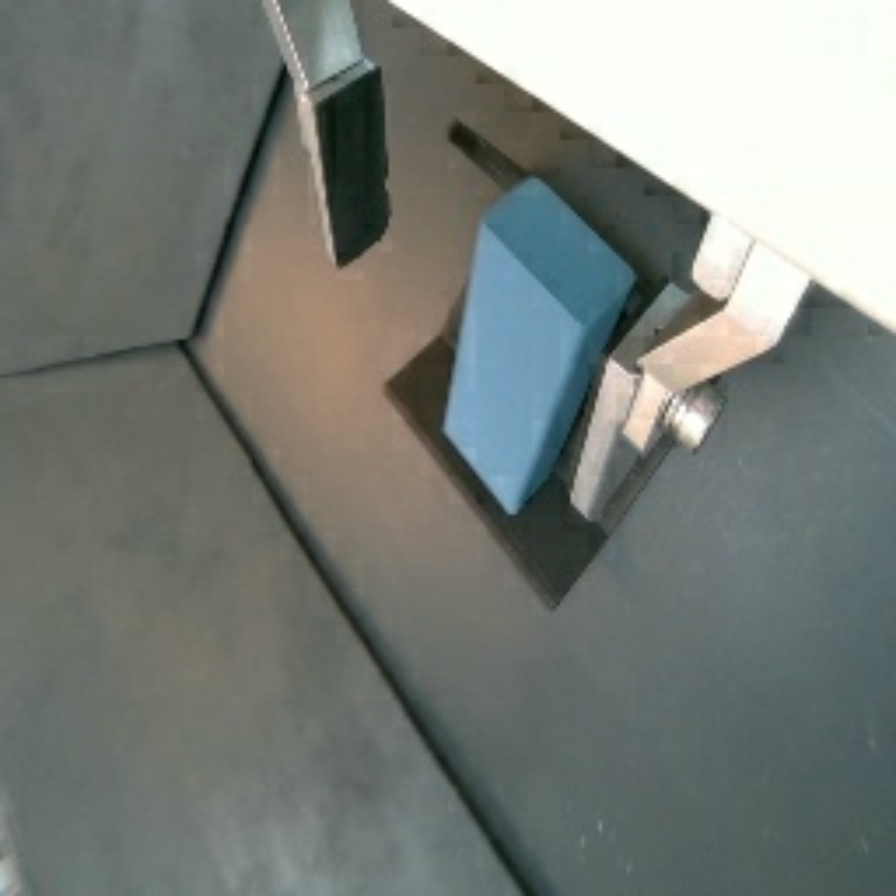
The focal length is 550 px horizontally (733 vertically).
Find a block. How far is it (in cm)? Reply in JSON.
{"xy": [547, 295], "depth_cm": 18.2}
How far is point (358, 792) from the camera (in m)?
0.316
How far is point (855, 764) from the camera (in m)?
0.225
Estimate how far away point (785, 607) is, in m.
0.233
